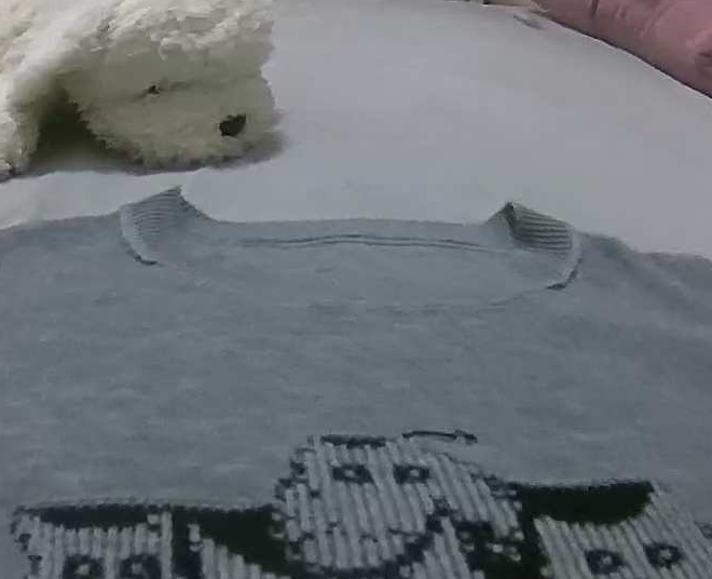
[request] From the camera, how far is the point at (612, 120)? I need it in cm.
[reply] 63.8 centimetres
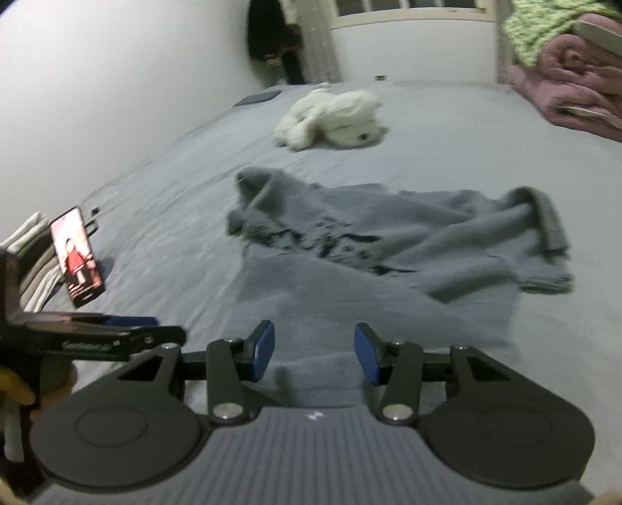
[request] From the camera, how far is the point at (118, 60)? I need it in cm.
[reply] 114.8 centimetres
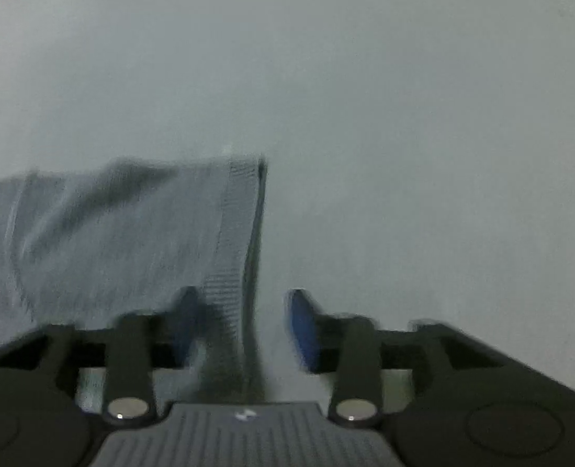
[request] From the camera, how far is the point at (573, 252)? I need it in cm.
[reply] 15.6 centimetres
